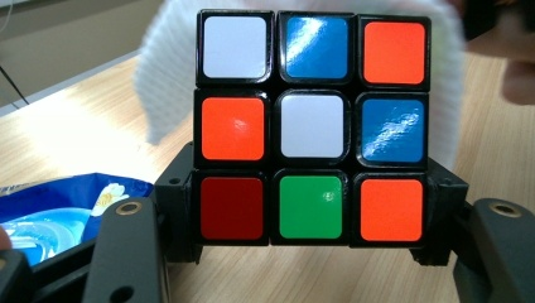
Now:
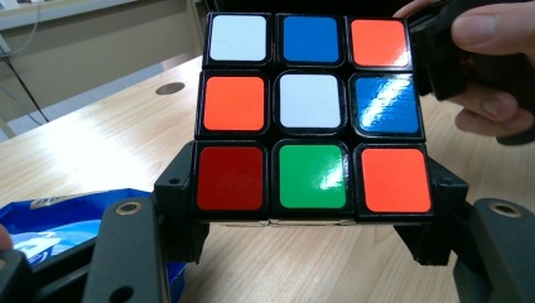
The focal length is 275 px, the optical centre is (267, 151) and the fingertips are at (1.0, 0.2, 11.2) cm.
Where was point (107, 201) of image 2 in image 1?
[72, 188]
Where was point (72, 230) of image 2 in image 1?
[34, 220]
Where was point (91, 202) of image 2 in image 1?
[54, 189]
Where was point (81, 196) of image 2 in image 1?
[42, 183]
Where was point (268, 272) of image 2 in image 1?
[250, 257]
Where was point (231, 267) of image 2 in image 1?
[211, 252]
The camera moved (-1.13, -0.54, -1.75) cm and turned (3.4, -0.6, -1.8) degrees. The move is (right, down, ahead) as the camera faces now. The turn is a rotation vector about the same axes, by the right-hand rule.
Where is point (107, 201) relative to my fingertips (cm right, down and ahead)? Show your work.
Same point in image 1: (72, 188)
Lens distortion: small
Without the rotation = (72, 188) rotated by (-3.4, 0.6, 1.8) degrees = (73, 198)
Shift in x = 73 - 107 = -34 px
Pixels from centre = 73 - 267 = -194 px
Depth = (focal length · move right - pixels from centre · move ahead) / shift = (275 · (-1.13) - (-194) · (-1.75)) / (-34) = (-310.75 - 339.5) / (-34) = -650.25 / (-34) = 19.1 cm
Right of the camera = (x - centre x) · depth / focal length = (107 - 267) · 19.1 / 275 = -11.1 cm
Down from the camera = (y - centre y) · depth / focal length = (201 - 151) · 19.1 / 275 = 3.5 cm
Offset = (right, down, depth) - fingertips = (-11.1, 3.5, 19.1) - (1.0, 0.2, 11.2) = (-12.1, 3.3, 7.9) cm
Between the fingers? no
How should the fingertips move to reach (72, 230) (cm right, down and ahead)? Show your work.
Same point in image 1: (34, 220)
Lens distortion: small
Without the rotation = (34, 220) rotated by (-3.4, 0.6, 1.8) degrees = (33, 230)
Shift in x = 33 - 72 = -39 px
Pixels from centre = 33 - 267 = -234 px
Depth = (focal length · move right - pixels from centre · move ahead) / shift = (275 · (-1.13) - (-234) · (-1.75)) / (-39) = (-310.75 - 409.5) / (-39) = -720.25 / (-39) = 18.5 cm
Right of the camera ≈ -13.3 cm
Down from the camera ≈ 5.4 cm
Offset = (right, down, depth) - fingertips = (-13.3, 5.4, 18.5) - (1.0, 0.2, 11.2) = (-14.3, 5.2, 7.3) cm
Between the fingers? no
